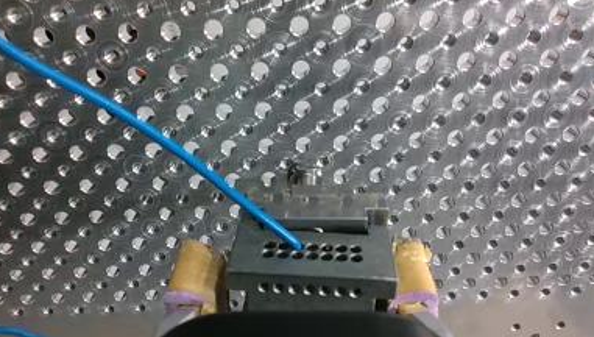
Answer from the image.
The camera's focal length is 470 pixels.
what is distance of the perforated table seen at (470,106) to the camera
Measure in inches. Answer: 9.7
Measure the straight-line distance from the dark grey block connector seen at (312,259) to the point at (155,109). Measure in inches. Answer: 5.8
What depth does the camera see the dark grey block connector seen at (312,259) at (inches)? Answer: 5.2
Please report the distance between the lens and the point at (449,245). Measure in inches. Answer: 11.2
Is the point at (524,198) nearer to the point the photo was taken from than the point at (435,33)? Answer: No.
